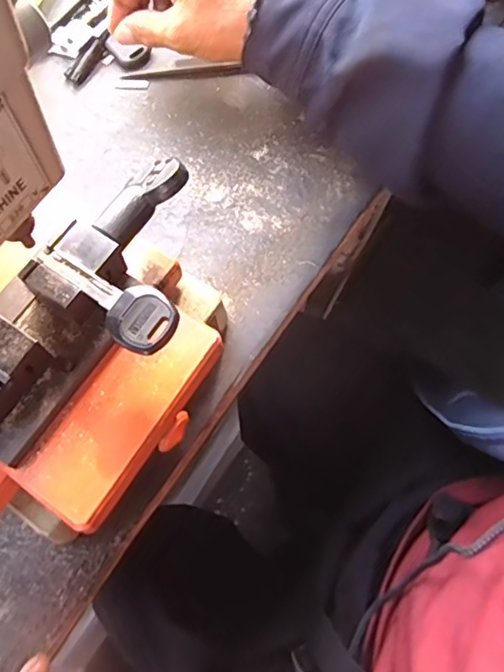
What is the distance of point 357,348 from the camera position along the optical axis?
656mm

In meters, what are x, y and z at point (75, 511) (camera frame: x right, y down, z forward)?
(-0.075, 0.073, 0.245)

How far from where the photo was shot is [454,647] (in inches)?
13.11

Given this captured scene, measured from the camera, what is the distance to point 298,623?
51.5 cm

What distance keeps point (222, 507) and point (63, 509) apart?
0.839 metres

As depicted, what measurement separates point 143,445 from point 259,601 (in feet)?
1.331

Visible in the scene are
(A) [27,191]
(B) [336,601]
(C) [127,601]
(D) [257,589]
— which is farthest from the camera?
(D) [257,589]

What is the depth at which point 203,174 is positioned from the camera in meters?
0.399

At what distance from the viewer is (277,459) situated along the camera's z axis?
0.680 m

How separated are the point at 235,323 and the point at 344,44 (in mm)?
180

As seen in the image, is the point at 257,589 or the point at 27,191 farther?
the point at 257,589

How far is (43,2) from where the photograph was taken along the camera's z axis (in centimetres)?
44.2

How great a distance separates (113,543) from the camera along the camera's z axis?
321 millimetres

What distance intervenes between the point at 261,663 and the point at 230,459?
1.873 ft

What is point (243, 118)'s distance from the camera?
41.4 centimetres

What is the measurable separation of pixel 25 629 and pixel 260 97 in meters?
0.370

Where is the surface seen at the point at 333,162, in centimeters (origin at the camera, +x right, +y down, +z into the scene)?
(5.7, -12.3, 40.2)

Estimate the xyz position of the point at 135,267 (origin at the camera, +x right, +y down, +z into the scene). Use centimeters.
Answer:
(-6.4, -3.7, 30.4)

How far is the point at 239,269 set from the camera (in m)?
0.375

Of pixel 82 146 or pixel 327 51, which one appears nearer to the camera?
pixel 327 51

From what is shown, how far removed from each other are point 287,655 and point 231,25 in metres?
0.478

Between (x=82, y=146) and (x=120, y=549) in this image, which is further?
(x=82, y=146)

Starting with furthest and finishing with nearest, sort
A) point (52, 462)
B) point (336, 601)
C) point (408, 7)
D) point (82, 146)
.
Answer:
point (336, 601) > point (82, 146) > point (408, 7) > point (52, 462)
